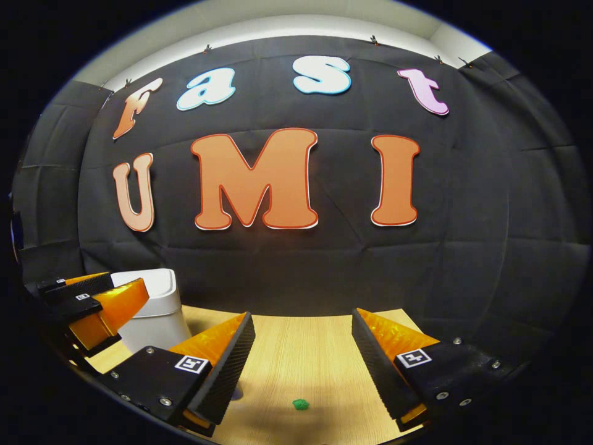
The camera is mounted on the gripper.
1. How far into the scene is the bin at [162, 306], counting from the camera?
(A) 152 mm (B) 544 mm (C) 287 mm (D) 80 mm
C
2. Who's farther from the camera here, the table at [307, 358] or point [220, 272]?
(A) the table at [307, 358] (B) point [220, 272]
B
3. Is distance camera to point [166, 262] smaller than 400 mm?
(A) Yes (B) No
B
